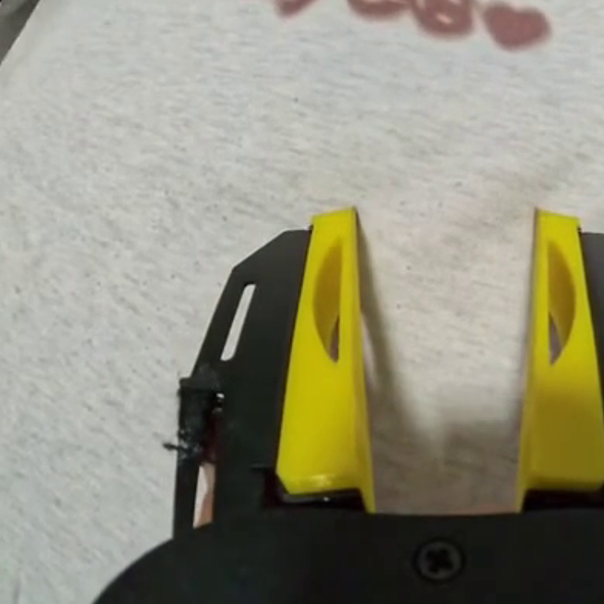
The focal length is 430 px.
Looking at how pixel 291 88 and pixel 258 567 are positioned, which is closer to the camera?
pixel 258 567

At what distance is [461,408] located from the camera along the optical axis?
6.04 inches

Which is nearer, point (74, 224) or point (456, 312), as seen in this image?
point (456, 312)

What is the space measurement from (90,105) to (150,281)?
13.0 centimetres

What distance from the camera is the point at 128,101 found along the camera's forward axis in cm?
23.4

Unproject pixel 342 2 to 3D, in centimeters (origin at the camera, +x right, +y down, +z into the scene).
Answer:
(1.2, -16.2, 20.5)

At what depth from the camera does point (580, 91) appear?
155 millimetres

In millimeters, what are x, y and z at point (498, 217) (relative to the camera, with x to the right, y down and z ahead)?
(78, -34, 159)

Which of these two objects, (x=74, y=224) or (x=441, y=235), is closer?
(x=441, y=235)

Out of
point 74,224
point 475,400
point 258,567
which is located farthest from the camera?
point 74,224

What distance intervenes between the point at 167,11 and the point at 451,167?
8.53 inches

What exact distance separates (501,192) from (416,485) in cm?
12.2

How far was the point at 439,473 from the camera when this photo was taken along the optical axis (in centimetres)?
15.2

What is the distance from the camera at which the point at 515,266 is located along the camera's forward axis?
0.15 m

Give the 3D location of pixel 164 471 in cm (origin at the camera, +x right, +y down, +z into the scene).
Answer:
(-6.3, 7.3, 18.7)

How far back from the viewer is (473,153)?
16.7cm

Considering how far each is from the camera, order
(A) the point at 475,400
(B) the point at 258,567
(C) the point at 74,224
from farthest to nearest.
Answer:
1. (C) the point at 74,224
2. (A) the point at 475,400
3. (B) the point at 258,567

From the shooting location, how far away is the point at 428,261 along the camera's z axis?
16.5 cm

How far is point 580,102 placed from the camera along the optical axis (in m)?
0.15

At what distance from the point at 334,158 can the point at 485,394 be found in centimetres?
11.8

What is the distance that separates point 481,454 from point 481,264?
7.4 centimetres

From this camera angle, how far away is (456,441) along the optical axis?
0.498 ft

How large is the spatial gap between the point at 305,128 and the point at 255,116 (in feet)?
0.09
